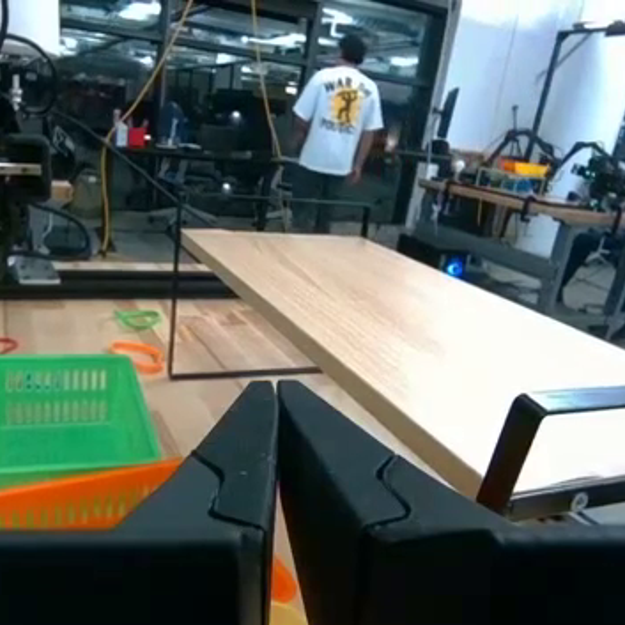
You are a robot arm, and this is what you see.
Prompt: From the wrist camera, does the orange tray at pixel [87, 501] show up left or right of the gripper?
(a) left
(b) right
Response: a

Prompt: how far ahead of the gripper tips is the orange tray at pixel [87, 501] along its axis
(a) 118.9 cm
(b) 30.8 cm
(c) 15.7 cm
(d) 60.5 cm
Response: c

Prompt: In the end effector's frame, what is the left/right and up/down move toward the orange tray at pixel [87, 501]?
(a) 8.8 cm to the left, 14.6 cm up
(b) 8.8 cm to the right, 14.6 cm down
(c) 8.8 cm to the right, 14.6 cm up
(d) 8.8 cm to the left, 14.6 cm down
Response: d

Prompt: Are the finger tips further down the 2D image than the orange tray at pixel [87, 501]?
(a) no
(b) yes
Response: a

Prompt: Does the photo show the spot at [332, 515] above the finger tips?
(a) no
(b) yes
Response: a

